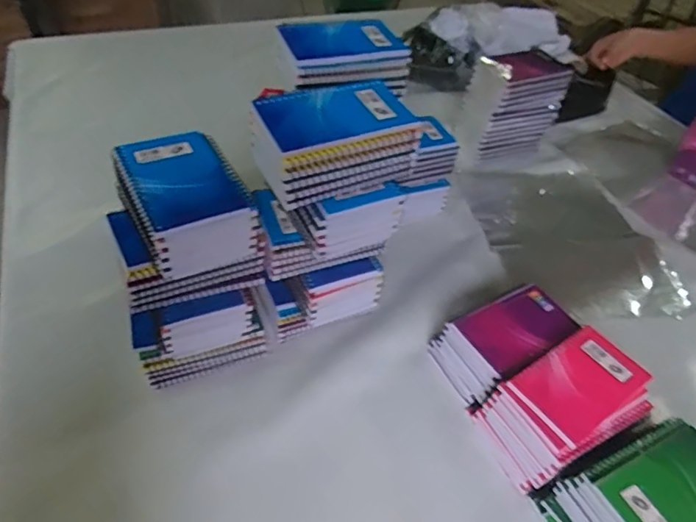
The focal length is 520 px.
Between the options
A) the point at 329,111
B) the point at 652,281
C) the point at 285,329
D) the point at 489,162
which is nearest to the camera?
the point at 329,111

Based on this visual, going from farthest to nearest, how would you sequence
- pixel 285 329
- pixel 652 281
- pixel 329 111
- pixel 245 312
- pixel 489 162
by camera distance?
pixel 489 162
pixel 652 281
pixel 285 329
pixel 245 312
pixel 329 111

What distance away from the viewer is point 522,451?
50.5 centimetres

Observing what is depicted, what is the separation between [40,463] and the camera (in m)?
0.482

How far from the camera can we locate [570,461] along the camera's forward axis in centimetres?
47.7

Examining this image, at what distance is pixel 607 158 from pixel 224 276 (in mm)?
822

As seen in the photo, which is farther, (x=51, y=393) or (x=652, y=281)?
(x=652, y=281)

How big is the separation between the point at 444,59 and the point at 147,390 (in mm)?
820

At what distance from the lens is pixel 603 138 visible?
103.8 cm

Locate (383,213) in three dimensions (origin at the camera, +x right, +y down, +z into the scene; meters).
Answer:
(0.034, -0.045, 0.492)

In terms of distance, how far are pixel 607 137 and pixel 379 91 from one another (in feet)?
2.434

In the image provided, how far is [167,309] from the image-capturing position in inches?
20.20

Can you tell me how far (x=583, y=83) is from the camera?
104.7cm

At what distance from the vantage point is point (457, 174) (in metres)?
0.898

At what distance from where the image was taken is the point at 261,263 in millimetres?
534

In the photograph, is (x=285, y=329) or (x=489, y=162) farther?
(x=489, y=162)

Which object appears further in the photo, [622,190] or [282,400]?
[622,190]

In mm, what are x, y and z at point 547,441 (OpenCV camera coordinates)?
(184, 166, 478)

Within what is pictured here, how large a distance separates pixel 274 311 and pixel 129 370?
0.569 ft

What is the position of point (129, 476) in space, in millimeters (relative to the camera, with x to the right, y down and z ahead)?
(-206, 203, 490)

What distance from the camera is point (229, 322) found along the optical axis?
52.7 cm

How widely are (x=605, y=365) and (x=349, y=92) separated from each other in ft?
1.235

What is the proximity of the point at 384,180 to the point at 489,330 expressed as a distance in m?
0.206
